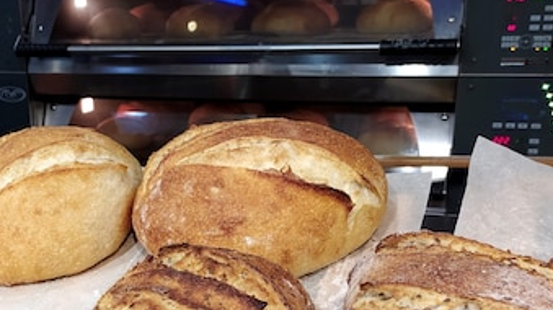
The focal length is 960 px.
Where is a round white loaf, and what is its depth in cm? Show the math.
Location: (263, 193)
Edges: (139, 190), (387, 193)
Size in the image = √((387 − 139)² + (193 − 190)²) = 248 px
True size ≈ 22.8 cm
Distance = focal length × true size ÷ size in the image = 960 × 22.8 ÷ 248 = 88.3 cm
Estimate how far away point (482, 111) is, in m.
1.276
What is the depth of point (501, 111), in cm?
127.3
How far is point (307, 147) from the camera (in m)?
0.894
